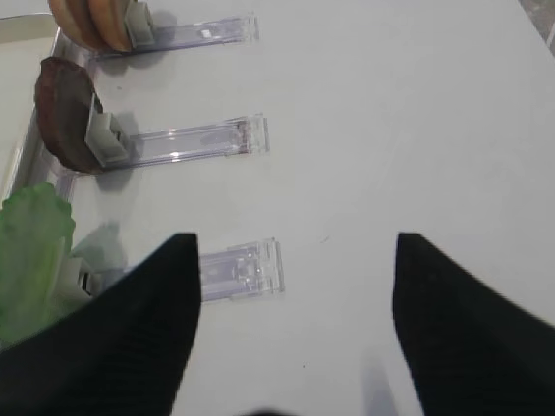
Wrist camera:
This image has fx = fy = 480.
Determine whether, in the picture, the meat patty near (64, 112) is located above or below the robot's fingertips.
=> The meat patty near (64, 112) appears above the robot's fingertips in the picture.
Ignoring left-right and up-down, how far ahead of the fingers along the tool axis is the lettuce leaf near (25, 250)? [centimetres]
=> I'd say 13.7 centimetres.
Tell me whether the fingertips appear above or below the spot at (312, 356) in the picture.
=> The fingertips appear above the spot at (312, 356) in the picture.
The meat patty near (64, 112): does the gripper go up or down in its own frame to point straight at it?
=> The gripper should go down.
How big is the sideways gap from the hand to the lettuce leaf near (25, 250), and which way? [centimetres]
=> About 15.6 centimetres left.
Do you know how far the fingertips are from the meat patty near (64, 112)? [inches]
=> I estimate 11.4 inches.
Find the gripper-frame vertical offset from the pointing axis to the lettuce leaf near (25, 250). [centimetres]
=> Shift 8.0 centimetres down.
